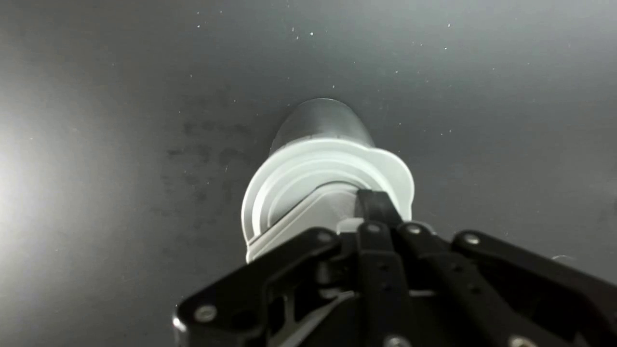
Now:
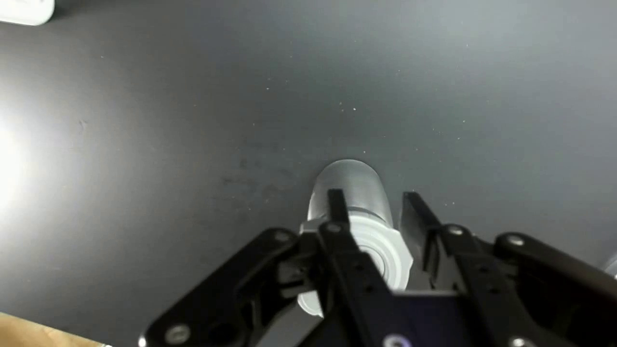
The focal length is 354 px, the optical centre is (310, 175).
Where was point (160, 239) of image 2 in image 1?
[109, 238]
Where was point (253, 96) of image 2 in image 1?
[182, 39]
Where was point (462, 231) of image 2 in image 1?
on the gripper
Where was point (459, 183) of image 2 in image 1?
[453, 106]
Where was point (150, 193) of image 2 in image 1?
[84, 185]
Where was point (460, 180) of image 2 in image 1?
[454, 102]
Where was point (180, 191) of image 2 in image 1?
[119, 175]
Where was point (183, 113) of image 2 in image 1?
[100, 76]
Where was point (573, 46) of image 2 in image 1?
out of view
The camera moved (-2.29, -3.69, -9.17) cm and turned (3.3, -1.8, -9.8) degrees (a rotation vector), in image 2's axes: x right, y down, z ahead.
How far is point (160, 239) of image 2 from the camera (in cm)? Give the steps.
In image 1: (109, 238)
Lens distortion: small
Corrected for the turn = (109, 238) rotated by (-3.3, 1.8, 9.8) degrees = (112, 224)
Shift in x = 112 − 160 = -48 px
Pixels from centre = 112 − 310 = -198 px
Depth = (focal length × move right − pixels from centre × move ahead) ÷ shift = (354 × (-2.29) − (-198) × (-9.17)) ÷ (-48) = (-810.66 − 1815.66) ÷ (-48) = -2626.32 ÷ (-48) = 54.7 cm
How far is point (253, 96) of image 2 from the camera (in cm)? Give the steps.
In image 1: (182, 39)
Lens distortion: small
Corrected for the turn = (182, 39) rotated by (-3.3, 1.8, 9.8) degrees = (219, 45)
Shift in y = 45 − 96 = -51 px
Pixels from centre = 45 − 175 = -130 px
Depth = (focal length × move down − pixels from centre × move ahead) ÷ shift = (354 × (-3.69) − (-130) × (-9.17)) ÷ (-51) = (-1306.26 − 1192.1) ÷ (-51) = -2498.36 ÷ (-51) = 49.0 cm
